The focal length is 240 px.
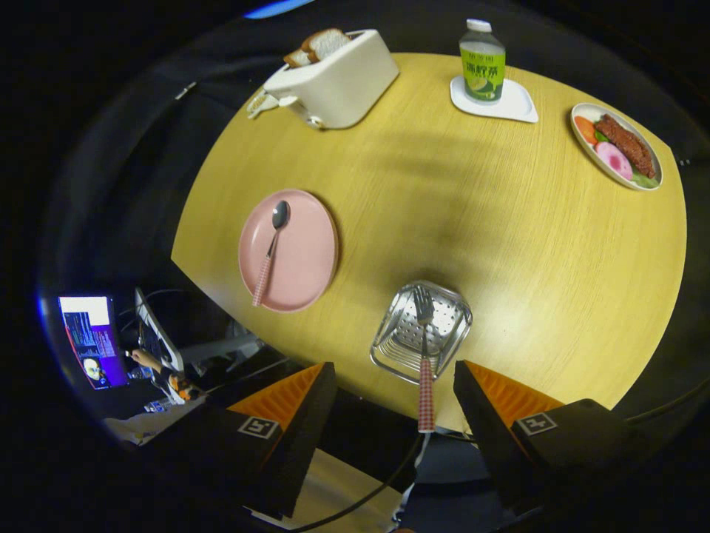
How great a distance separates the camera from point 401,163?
1.054 ft

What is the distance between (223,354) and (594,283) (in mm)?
1623

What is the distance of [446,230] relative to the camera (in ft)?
0.933

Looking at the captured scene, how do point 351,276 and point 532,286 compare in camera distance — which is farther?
point 351,276

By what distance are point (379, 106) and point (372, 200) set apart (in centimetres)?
23.0

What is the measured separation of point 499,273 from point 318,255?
0.827 feet

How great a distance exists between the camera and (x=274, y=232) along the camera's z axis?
1.328ft

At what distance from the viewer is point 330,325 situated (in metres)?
0.347

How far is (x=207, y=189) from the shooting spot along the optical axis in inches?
21.57

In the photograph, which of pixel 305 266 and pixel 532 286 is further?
pixel 305 266

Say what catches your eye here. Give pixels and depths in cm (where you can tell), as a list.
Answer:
- spoon (271, 252): 39.5 cm
- worktop (509, 244): 24.7 cm
- fork (425, 370)
- toaster (335, 77)
- bottle (482, 63)
- white coaster (512, 107): 23.7 cm

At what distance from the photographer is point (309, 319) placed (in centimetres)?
36.4

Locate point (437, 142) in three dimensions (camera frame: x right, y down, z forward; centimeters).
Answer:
(11.2, -21.3, 30.1)

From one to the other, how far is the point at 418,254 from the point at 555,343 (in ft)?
0.733

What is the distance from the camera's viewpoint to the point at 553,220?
8.73 inches

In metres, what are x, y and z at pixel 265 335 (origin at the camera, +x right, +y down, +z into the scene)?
(-0.169, 0.141, 0.409)

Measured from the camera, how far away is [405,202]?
1.028 ft

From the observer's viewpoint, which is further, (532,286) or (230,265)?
(230,265)
